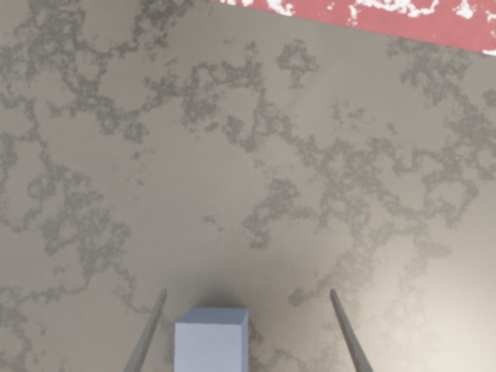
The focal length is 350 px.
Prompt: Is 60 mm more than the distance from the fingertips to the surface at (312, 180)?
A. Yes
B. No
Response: B.

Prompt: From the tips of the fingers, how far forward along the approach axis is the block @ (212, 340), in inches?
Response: 0.3 in

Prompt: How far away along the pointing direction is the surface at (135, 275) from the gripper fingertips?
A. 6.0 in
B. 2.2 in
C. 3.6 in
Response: B.

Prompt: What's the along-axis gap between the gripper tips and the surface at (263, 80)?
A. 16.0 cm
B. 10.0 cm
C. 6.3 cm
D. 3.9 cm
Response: B.

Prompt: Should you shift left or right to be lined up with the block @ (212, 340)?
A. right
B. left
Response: B.

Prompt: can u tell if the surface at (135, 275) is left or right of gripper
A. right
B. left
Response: B.

